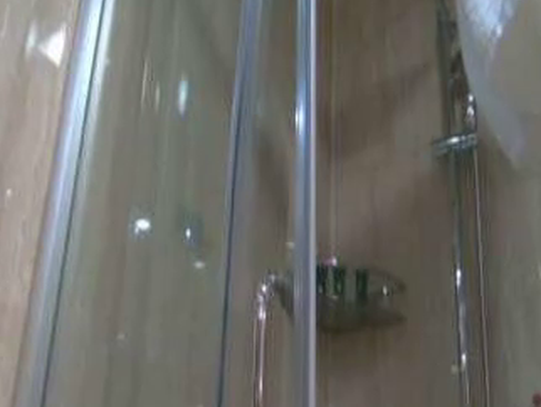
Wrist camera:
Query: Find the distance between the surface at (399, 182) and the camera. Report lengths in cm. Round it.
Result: roughly 145 centimeters
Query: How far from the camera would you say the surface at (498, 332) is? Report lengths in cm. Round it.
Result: roughly 119 centimeters
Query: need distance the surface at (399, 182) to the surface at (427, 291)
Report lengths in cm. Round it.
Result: roughly 25 centimeters
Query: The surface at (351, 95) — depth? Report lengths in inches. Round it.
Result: roughly 65 inches
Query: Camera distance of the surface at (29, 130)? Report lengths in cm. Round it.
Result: roughly 84 centimeters
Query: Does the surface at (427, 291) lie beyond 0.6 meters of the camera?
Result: yes
